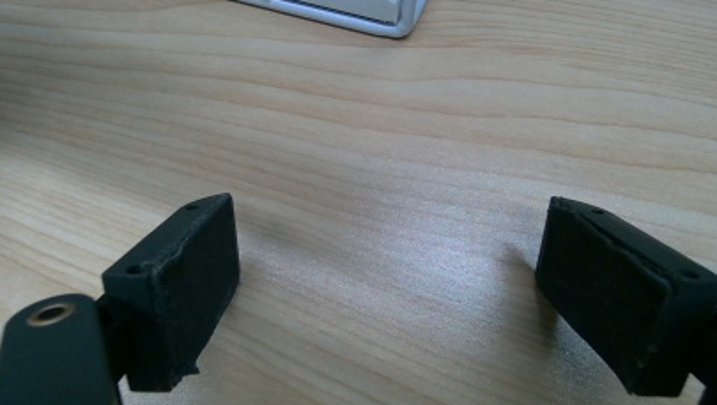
nearer of the spot at pixel (154, 322) and the spot at pixel (528, 305): The spot at pixel (154, 322).
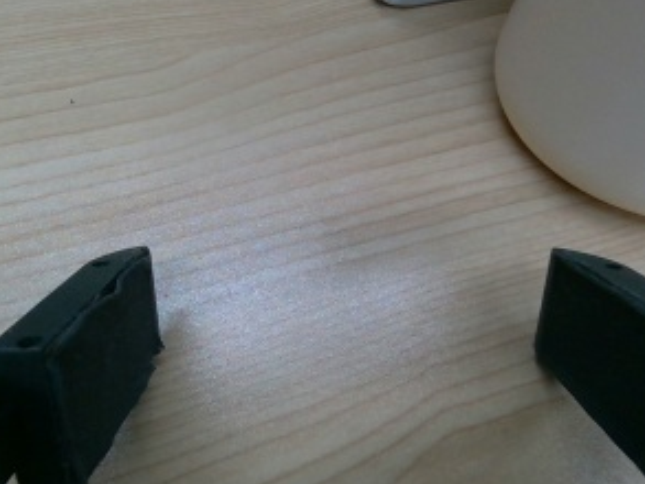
nearer of the spot at pixel (344, 392) and the spot at pixel (117, 100): The spot at pixel (344, 392).
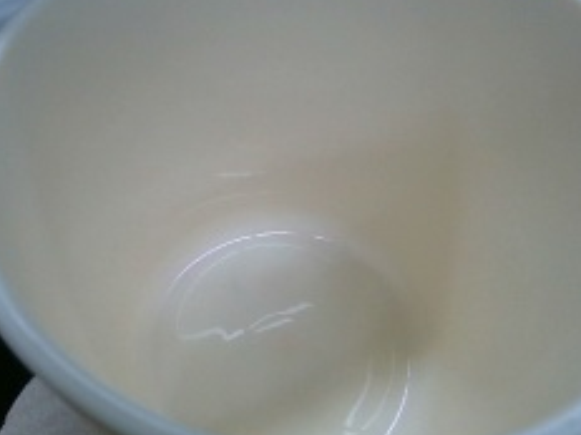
nearer of the spot at pixel (325, 247) and the spot at pixel (355, 426): The spot at pixel (355, 426).
